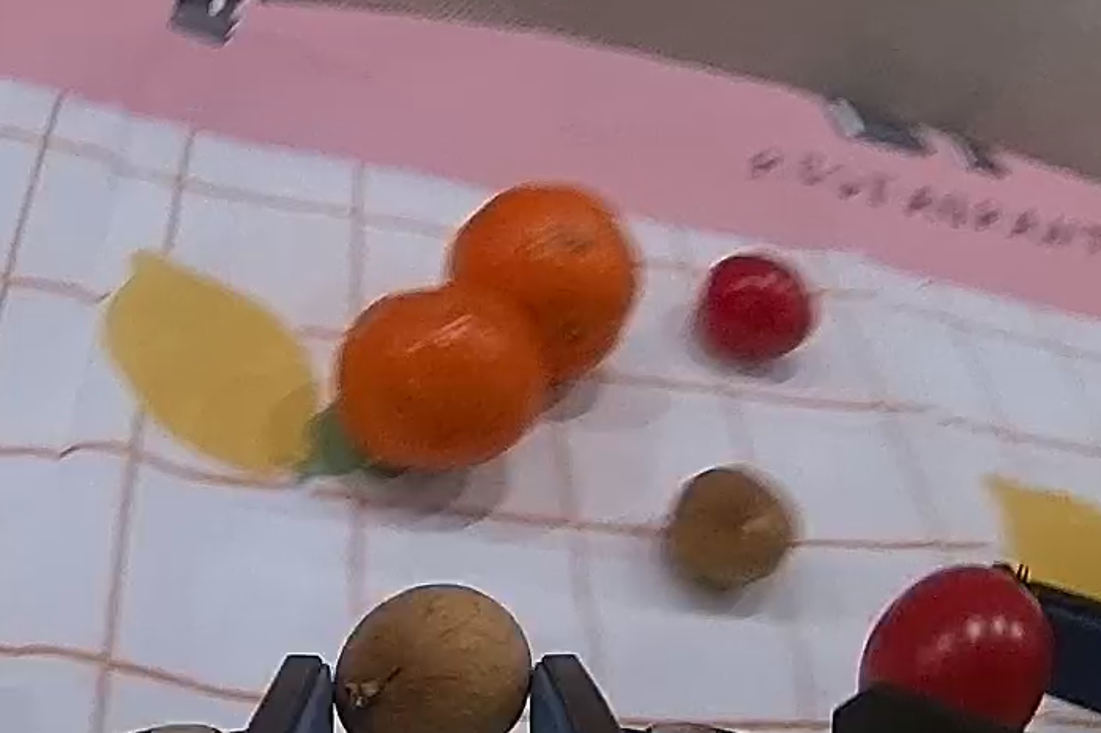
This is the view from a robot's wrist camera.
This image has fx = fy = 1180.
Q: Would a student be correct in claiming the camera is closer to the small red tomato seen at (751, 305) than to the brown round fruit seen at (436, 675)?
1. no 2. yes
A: 1
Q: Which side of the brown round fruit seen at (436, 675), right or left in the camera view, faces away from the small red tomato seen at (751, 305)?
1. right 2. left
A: 2
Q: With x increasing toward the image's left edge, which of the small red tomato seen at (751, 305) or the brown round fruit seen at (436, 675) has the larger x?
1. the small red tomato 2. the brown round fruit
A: 2
